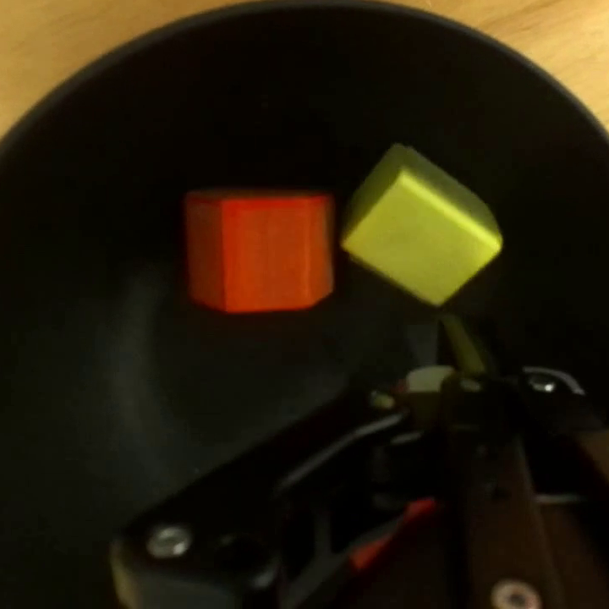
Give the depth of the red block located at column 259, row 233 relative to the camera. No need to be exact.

Somewhere near 6 in.

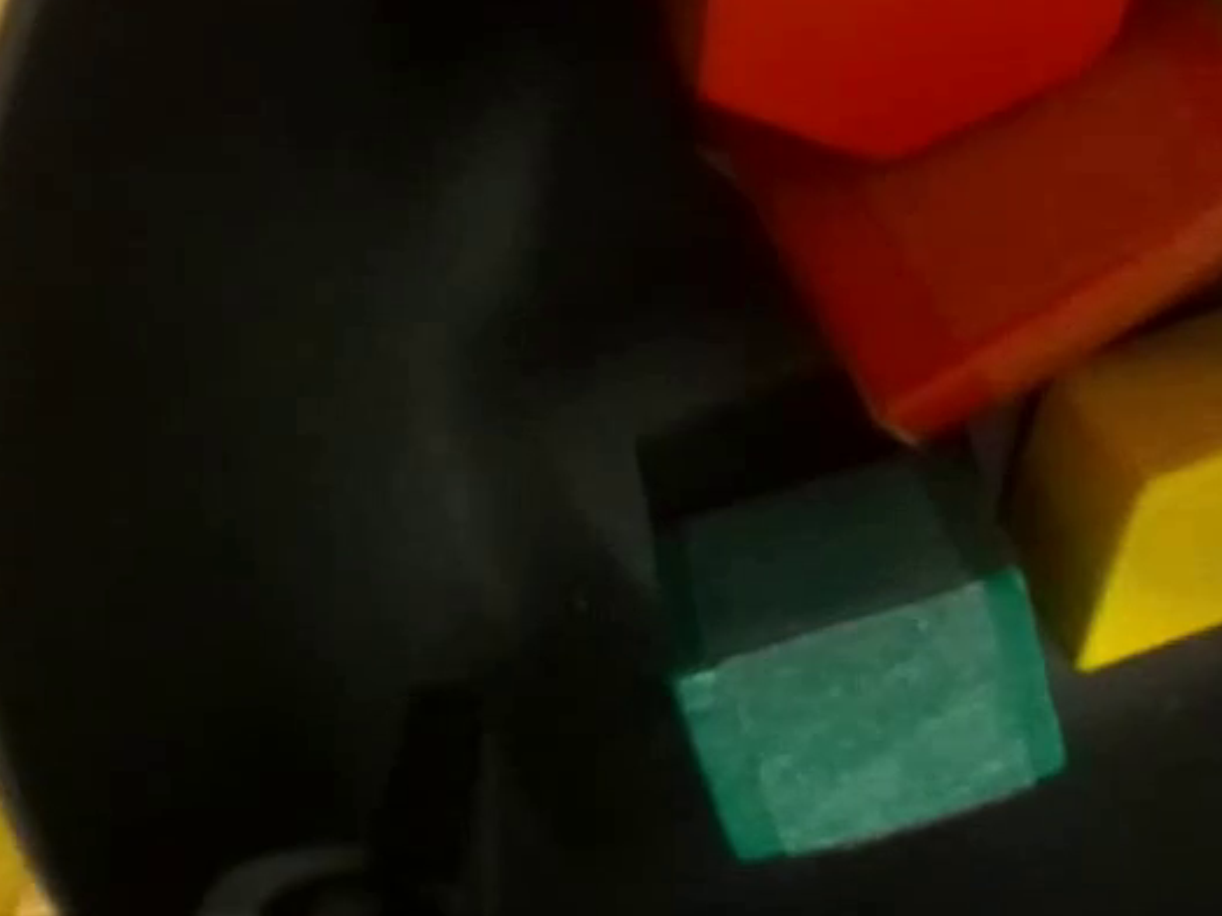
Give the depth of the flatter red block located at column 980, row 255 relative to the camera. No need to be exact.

Somewhere near 5 in.

